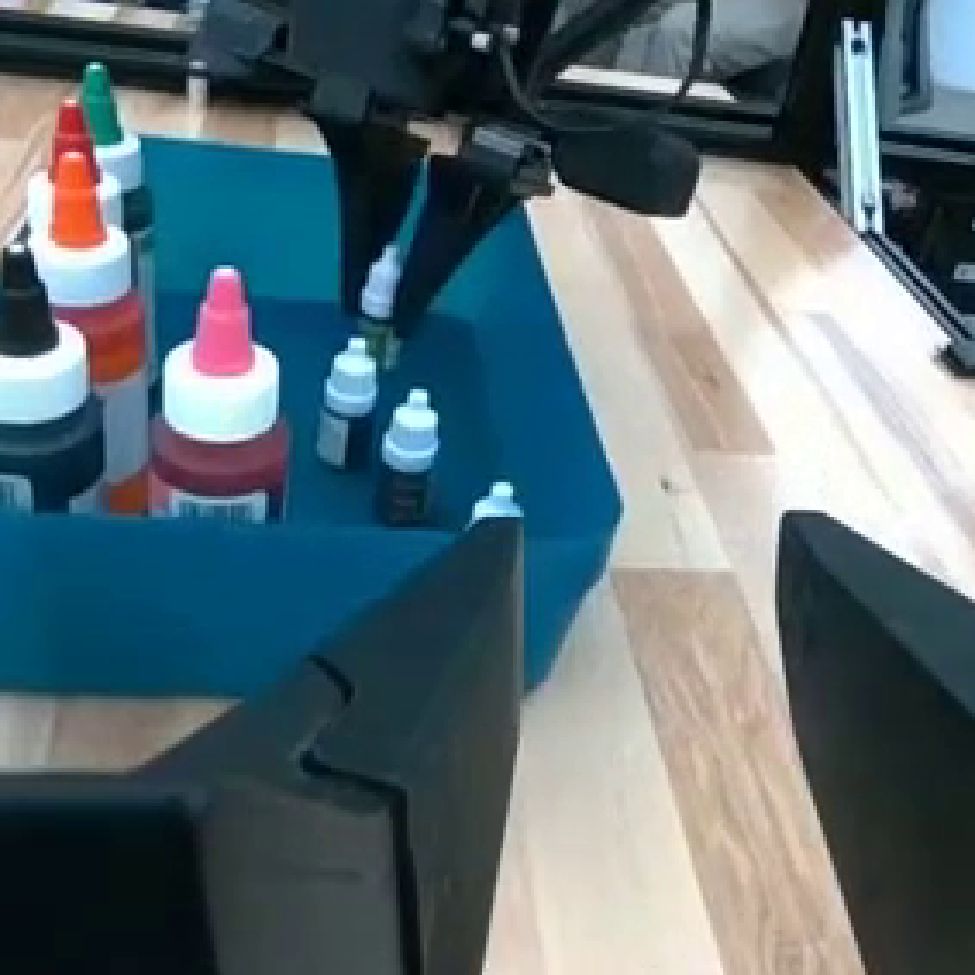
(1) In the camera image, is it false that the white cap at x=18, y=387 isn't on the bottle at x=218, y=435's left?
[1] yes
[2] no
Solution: [1] yes
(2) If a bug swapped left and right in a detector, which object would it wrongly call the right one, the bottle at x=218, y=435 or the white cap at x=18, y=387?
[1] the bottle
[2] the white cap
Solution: [2] the white cap
